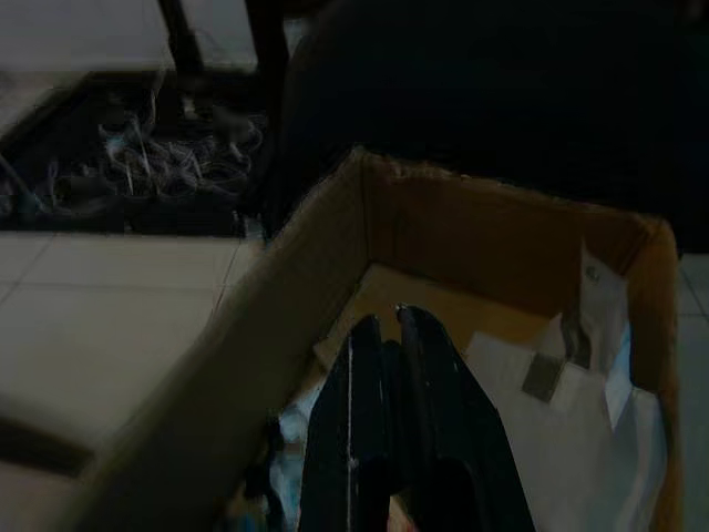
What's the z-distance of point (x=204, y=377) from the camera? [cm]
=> Roughly 33.1 cm.
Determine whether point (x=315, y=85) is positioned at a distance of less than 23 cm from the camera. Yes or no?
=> No
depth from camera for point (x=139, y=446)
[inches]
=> Around 11.3 in.
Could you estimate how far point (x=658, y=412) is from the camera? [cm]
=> The depth is 26.7 cm.
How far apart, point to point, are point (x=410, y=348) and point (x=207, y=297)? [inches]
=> Approximately 42.8 in.
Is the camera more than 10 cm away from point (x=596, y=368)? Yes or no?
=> Yes
